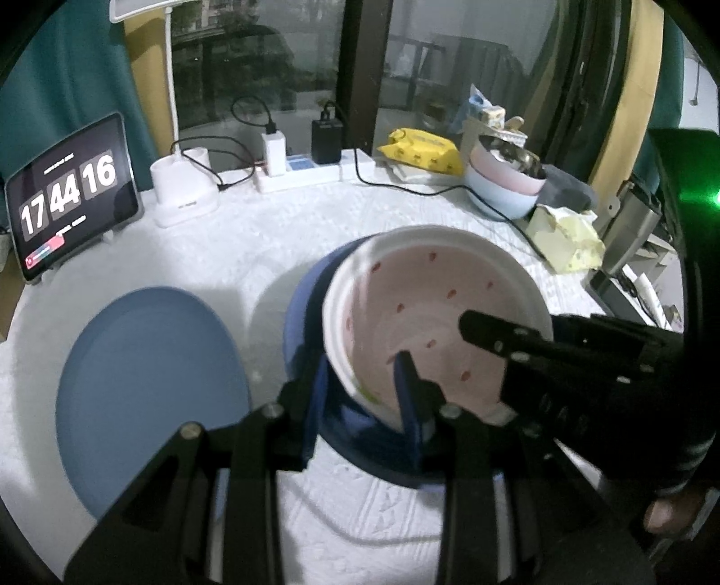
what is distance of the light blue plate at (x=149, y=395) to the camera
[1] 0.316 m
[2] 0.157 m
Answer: 2
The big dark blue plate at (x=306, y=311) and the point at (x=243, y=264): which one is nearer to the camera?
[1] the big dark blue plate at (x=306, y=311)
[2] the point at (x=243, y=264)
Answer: 1
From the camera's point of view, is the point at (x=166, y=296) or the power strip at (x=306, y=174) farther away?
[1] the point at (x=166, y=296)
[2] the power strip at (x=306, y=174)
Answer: 2
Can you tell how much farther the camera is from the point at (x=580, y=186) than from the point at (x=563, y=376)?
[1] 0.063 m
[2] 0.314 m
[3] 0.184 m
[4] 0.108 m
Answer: 2
